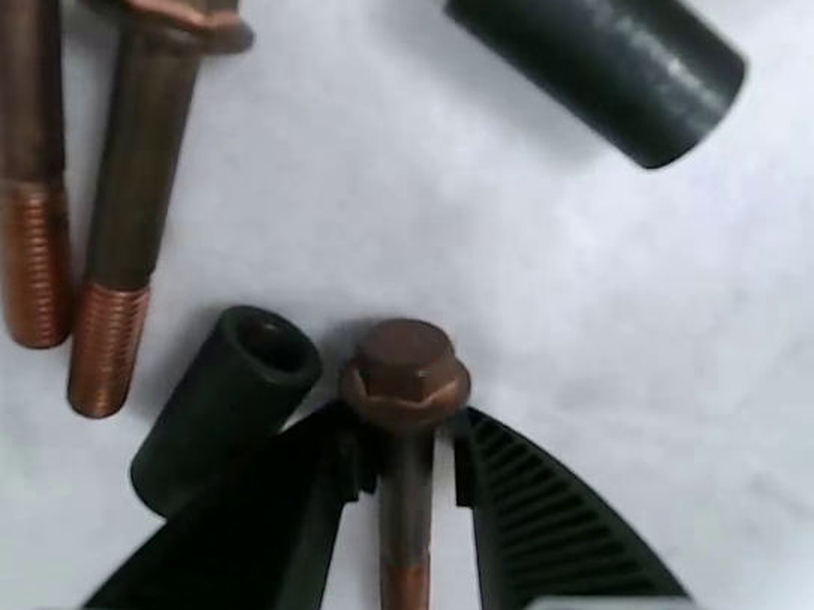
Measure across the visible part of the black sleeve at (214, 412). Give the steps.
Real size ~ 1.7 cm
Opposite edges: (176, 389), (264, 443)
Apparent size = sqrt((264 - 176)**2 + (443 - 389)**2) = 103 px
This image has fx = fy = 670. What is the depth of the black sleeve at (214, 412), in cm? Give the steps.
Distance from the camera = focal length * real size / apparent size = 670 * 1.7 / 103 = 11.1 cm
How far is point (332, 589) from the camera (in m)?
0.145
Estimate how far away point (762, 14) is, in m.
0.095
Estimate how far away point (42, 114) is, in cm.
9.5
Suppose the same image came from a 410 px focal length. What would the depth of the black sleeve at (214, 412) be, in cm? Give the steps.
Distance from the camera = focal length * real size / apparent size = 410 * 1.7 / 103 = 6.8 cm
